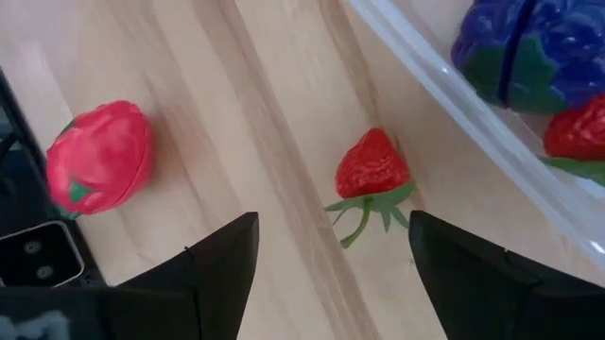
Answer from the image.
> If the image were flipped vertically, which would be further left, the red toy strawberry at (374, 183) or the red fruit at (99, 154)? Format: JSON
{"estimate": "the red fruit"}
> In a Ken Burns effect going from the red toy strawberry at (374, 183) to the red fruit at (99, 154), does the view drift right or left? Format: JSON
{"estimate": "left"}
